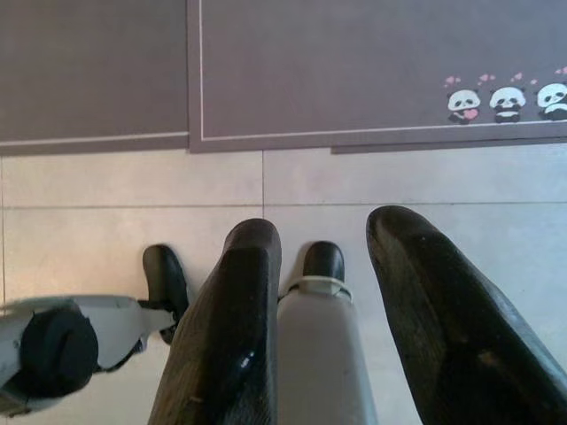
range the surface at [212, 284] to the surface at [489, 247] (centimeters): 63.3
range the surface at [445, 73] to the surface at [104, 277] (centimeters): 72.2
range the surface at [497, 261] to the surface at [367, 166] (centimeters): 26.3
the surface at [547, 119] observed depth (centimeters): 57.7
depth reading for the surface at [367, 166] (centimeters): 62.6
farther item, the surface at [104, 277] vs the surface at [445, 73]: surface at [104, 277]
the surface at [212, 284] compared to the surface at [489, 247], nearer: surface at [212, 284]
viewer distance to the surface at [497, 261] (centimeters): 58.8
